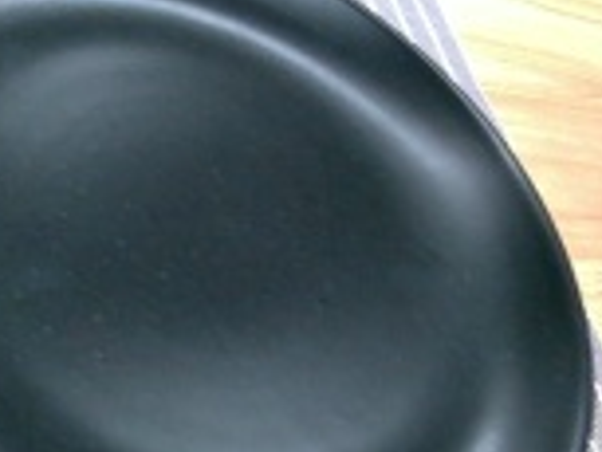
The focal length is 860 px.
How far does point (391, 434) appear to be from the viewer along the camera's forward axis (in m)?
0.22

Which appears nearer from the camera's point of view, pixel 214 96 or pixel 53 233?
pixel 53 233

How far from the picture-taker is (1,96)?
0.725 feet

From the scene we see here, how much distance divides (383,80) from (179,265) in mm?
101

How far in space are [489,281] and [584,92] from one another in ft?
0.52

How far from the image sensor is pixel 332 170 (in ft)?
0.87

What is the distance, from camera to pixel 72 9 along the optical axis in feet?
0.80

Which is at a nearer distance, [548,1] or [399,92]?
[399,92]

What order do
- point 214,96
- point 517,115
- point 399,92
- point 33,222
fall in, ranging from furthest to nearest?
point 517,115, point 399,92, point 214,96, point 33,222

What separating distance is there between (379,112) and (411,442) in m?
0.11

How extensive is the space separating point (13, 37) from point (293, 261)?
3.88 inches

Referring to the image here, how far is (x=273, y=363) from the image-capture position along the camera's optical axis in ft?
0.72

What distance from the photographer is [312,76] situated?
27.8 cm

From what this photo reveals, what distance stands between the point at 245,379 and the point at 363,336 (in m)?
0.04

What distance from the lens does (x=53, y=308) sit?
19.6cm

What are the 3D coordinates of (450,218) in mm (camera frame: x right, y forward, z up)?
(45, 268, 2)

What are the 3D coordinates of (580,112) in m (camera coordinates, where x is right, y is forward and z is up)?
(0.115, 0.373, 0.047)

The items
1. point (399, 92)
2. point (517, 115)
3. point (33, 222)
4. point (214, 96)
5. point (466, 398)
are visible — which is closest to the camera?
point (33, 222)

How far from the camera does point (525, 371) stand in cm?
23.7

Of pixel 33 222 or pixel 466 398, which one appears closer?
pixel 33 222

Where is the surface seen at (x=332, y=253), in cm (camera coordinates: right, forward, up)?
(0.8, 24.8, -0.8)

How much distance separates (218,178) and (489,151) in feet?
0.29

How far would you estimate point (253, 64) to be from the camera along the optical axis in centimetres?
27.1
